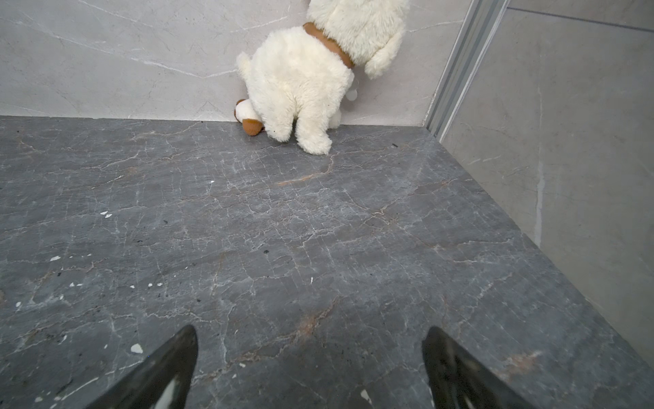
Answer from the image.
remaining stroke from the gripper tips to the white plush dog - 0.266 m
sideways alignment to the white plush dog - Left: 0.024 m
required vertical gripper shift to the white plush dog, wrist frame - Up: 0.095 m
